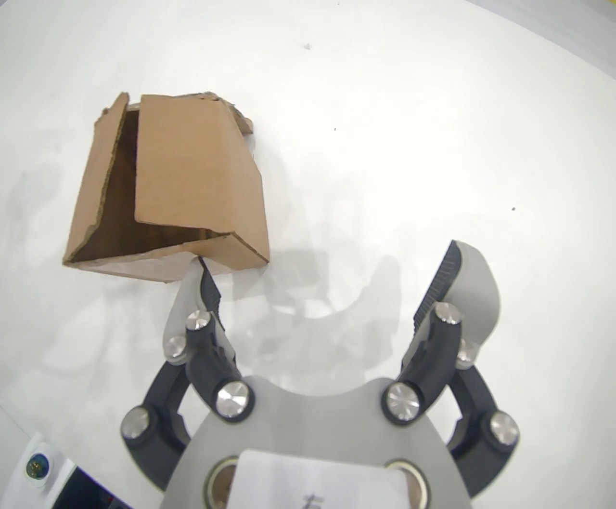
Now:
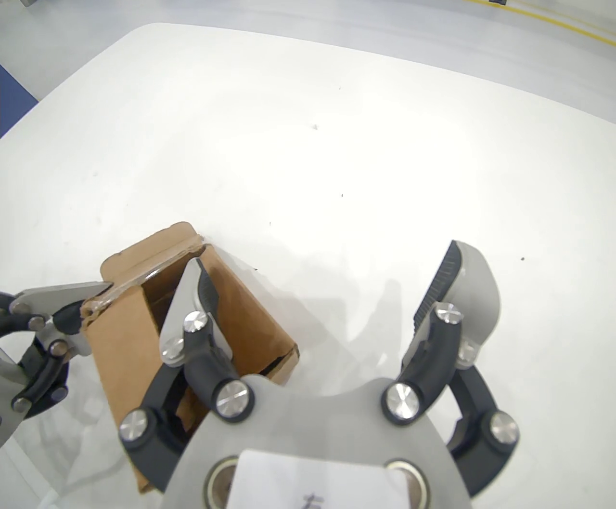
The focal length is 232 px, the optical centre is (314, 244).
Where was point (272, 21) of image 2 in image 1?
out of view
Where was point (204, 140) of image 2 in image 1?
[179, 54]
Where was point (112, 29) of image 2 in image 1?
out of view
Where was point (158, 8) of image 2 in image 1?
out of view
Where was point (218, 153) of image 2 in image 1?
[195, 70]
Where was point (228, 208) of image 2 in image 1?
hidden
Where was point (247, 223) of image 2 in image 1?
hidden
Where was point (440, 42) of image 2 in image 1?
out of view
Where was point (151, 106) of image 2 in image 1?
[115, 13]
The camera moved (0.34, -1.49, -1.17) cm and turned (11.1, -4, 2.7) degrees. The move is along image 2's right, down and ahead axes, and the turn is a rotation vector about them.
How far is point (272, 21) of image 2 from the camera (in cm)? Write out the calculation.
In image 1: out of view, so can't triangulate
Depth by eye ≈ 177.2 cm
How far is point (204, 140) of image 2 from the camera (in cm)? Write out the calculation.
In image 1: (179, 54)
Lens distortion: too large to triangulate
Depth by eye ≈ 28.1 cm
